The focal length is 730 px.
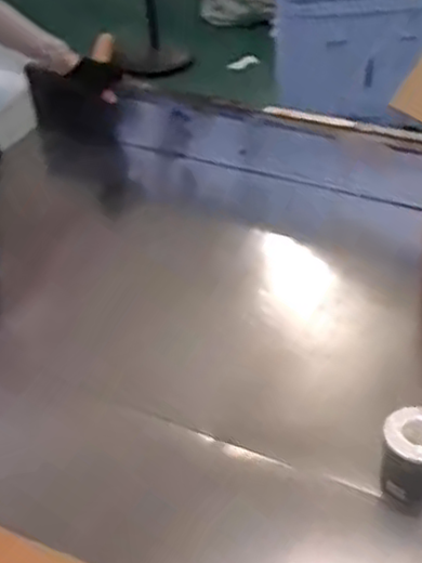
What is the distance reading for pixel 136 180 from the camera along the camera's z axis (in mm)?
1958

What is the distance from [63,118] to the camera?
191.2cm

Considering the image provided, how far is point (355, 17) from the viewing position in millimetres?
2589

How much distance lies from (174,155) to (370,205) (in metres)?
0.628

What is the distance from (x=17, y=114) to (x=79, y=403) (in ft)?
4.226

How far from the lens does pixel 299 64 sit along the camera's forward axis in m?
2.700

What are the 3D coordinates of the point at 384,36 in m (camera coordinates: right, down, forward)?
(0.594, -0.822, 2.621)

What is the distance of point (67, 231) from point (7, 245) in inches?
6.39

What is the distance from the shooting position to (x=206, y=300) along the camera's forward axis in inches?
80.72

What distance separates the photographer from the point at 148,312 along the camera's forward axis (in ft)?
6.686

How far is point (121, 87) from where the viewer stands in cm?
178.3

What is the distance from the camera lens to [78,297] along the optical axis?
76.69 inches

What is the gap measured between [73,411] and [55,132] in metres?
0.737

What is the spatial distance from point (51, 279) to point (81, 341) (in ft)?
0.597

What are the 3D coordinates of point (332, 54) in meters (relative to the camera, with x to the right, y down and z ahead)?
(0.423, -0.771, 2.657)

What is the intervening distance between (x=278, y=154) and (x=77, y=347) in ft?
2.421

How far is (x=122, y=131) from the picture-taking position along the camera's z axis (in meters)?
1.941

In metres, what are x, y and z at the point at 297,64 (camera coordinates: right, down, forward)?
(0.305, -0.751, 2.705)
